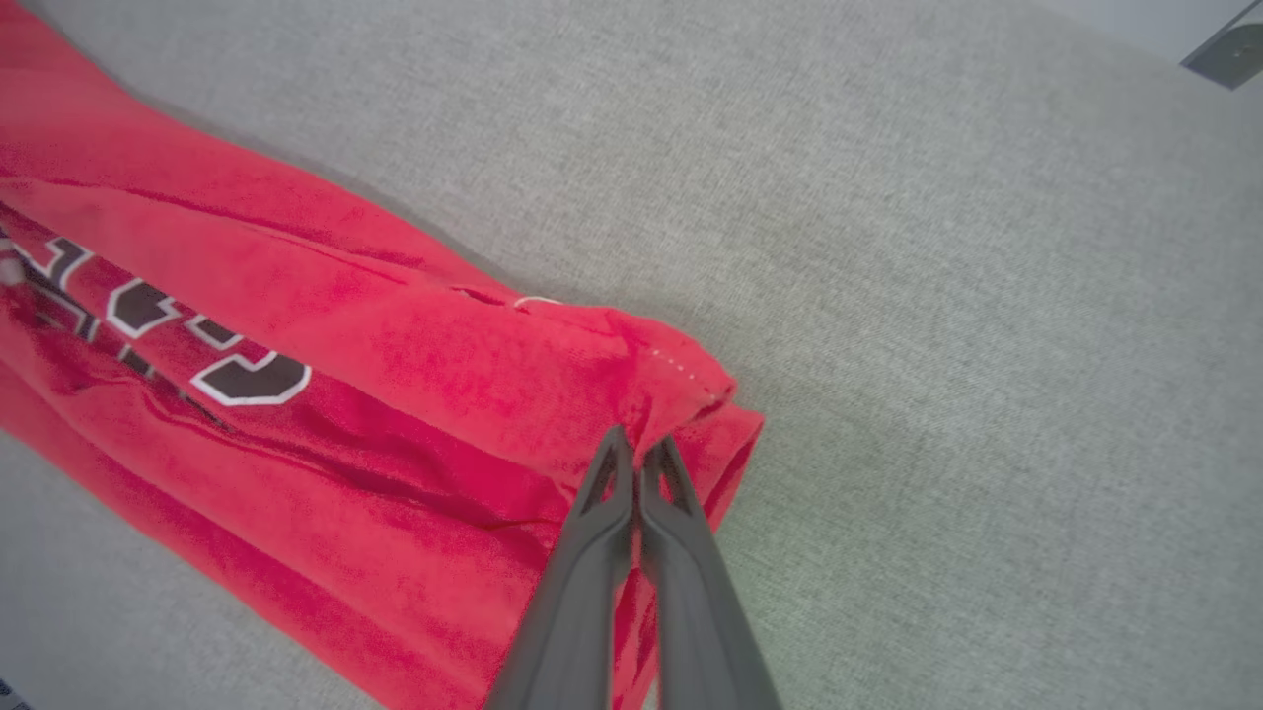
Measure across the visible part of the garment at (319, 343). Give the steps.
Physical size ≈ 13.2 cm
Endpoints: (205, 574), (386, 211)
Size in pixels = sqrt((386 - 205)^2 + (574 - 211)^2) = 406 px
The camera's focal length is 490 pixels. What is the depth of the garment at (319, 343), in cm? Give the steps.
Depth = focal length * physical size / size in pixels = 490 * 13.2 / 406 = 15.9 cm
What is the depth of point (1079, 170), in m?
0.182
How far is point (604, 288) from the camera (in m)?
0.172
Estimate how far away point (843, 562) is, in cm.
15.3
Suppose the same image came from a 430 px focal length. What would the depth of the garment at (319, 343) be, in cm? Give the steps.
Depth = focal length * physical size / size in pixels = 430 * 13.2 / 406 = 14.0 cm
